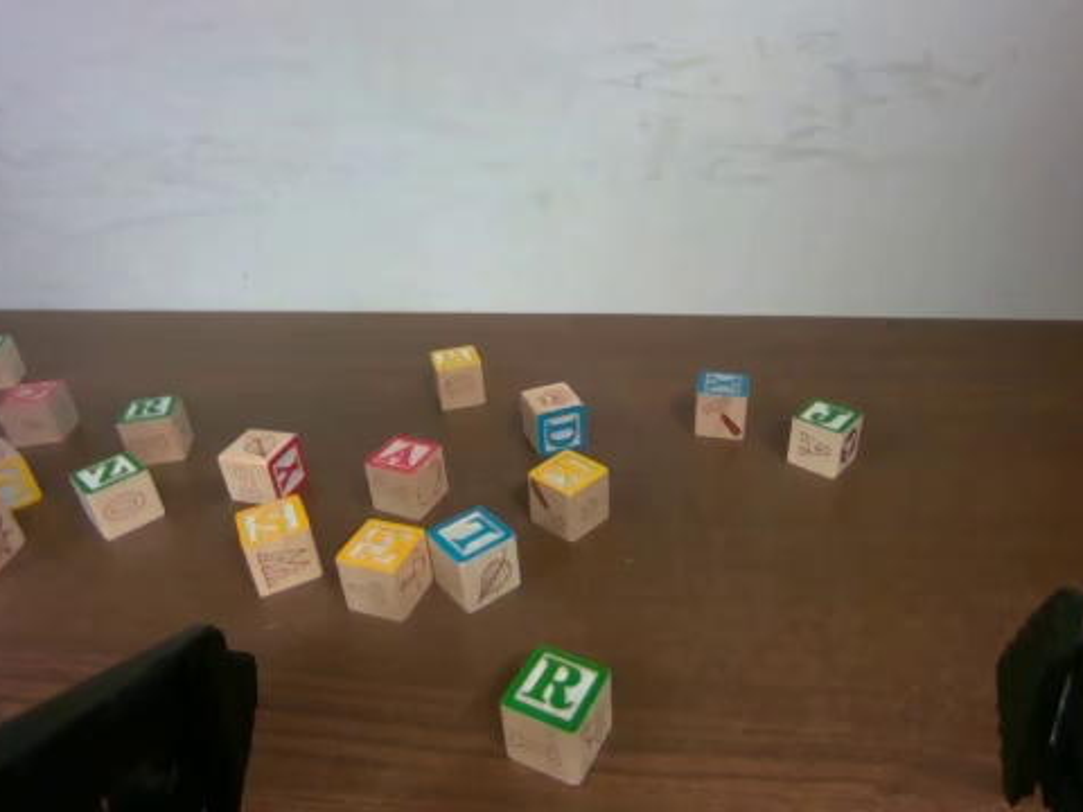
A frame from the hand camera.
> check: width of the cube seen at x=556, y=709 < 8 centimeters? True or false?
true
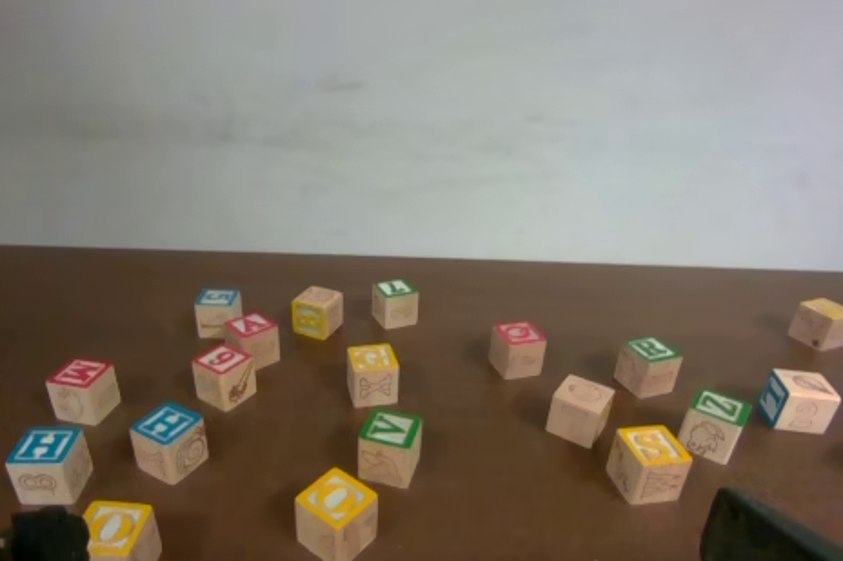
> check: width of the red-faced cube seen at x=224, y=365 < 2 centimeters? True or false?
false
